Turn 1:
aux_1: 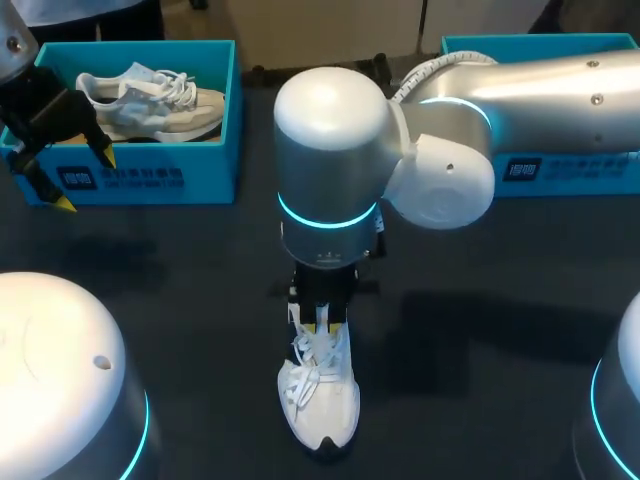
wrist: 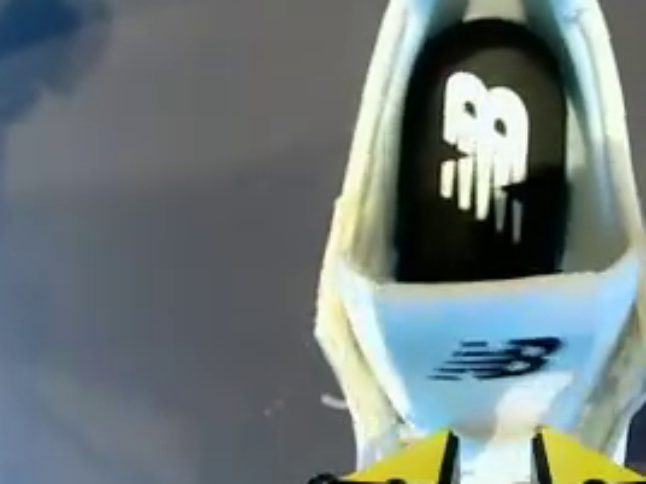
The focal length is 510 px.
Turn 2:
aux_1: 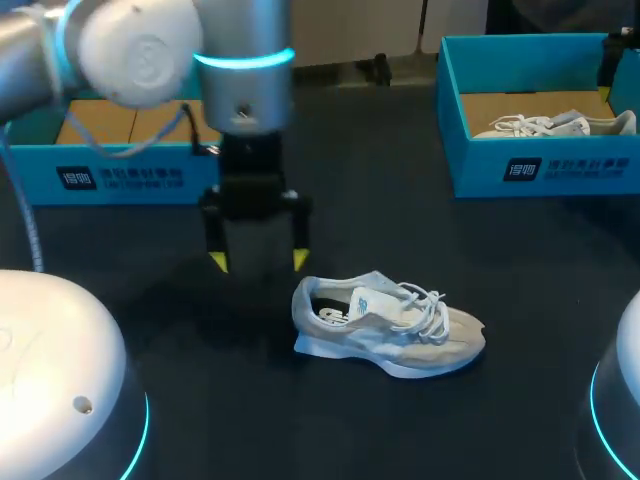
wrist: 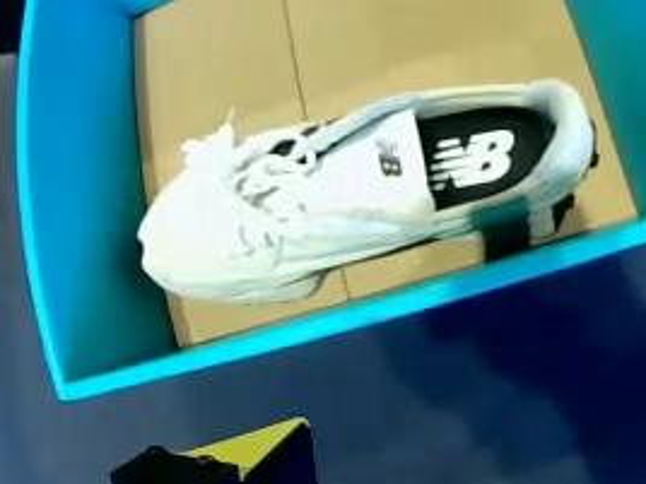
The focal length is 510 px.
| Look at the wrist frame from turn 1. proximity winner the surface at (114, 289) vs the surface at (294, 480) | surface at (294, 480) |
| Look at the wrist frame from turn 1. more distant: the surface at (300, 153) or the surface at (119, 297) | surface at (119, 297) |
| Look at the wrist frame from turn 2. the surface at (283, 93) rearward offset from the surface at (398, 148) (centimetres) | 13 |
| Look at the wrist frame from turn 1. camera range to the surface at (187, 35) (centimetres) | 27 |
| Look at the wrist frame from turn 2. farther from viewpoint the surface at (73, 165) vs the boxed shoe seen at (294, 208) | surface at (73, 165) |
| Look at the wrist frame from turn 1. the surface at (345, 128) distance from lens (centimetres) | 23 |
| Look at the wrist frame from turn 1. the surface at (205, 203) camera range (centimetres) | 26 |
